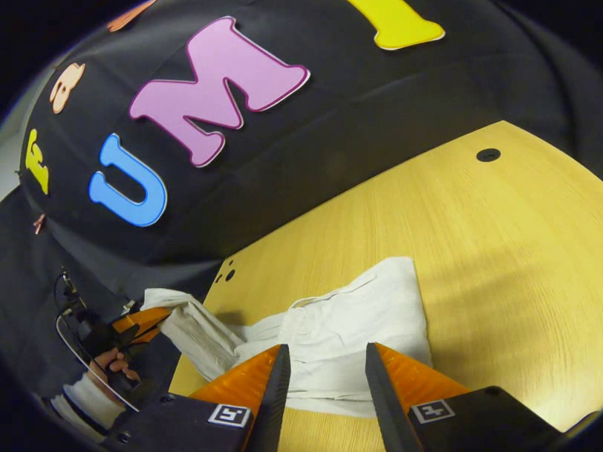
1. What's the distance from my viewpoint to the yellow wooden table @ column 514, row 254, in m? Return JSON.
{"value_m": 0.20}
2. Give me the depth of the point at column 161, row 116. Use m. Return JSON.
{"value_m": 0.43}
3. Check whether the distance from the camera to the point at column 330, row 309 exceeds 0.2 meters. Return JSON.
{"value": true}
4. Of the point at column 128, row 270 and the point at column 376, row 274, which is a longer way from the camera? Return JSON.
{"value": "point at column 128, row 270"}
5. am i right that the point at column 338, row 225 is further from camera than the point at column 247, row 415
Return JSON.
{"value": true}
6. Any idea how far the point at column 161, row 116 is from the yellow wooden table @ column 514, row 254, in m? Return JSON.
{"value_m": 0.70}
